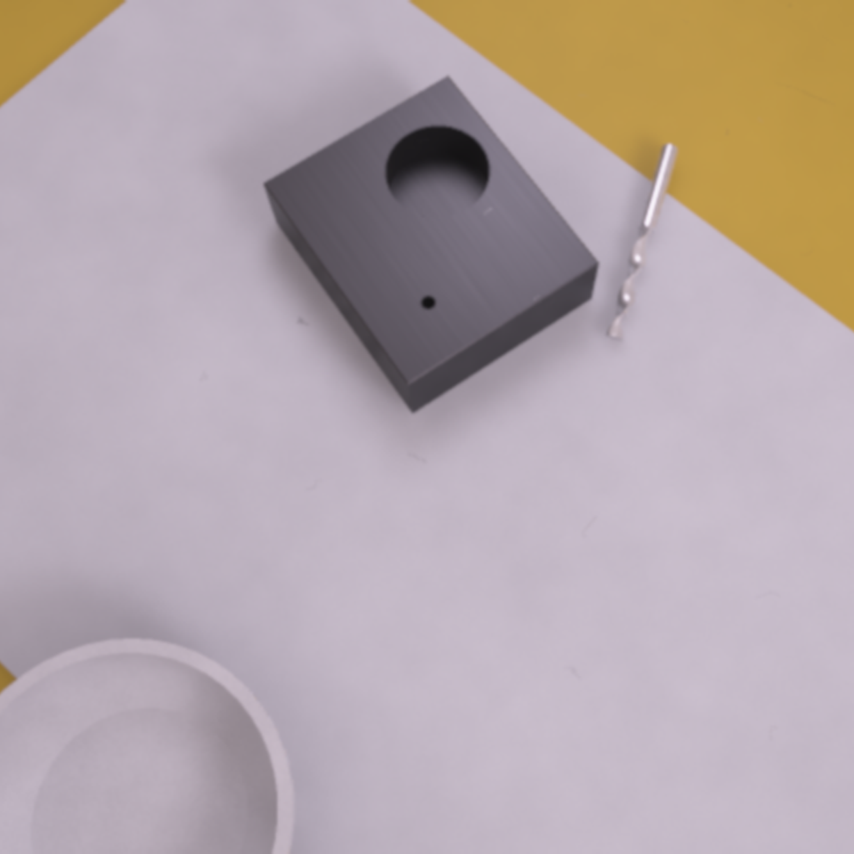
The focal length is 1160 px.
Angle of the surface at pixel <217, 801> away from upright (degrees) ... 90 deg
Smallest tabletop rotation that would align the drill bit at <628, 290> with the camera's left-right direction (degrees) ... 72 deg
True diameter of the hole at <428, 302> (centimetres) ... 0.4 cm
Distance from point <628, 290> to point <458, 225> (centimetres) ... 5.9 cm
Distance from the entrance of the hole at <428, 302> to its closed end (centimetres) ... 0.6 cm
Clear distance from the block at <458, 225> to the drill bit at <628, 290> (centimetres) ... 0.8 cm
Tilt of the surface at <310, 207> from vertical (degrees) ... 90 deg
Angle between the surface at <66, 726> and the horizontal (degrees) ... 40 deg
